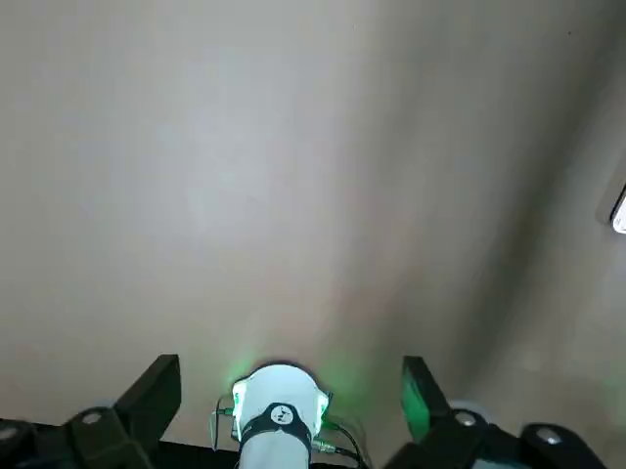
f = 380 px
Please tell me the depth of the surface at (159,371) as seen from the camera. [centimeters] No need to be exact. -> 12 cm
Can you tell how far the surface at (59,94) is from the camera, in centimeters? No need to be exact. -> 55 cm
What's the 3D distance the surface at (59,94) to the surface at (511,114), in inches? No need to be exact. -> 26 in
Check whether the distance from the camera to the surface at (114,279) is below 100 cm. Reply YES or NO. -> YES
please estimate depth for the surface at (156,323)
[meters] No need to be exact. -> 0.69 m
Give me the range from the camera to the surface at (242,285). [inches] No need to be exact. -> 26 in
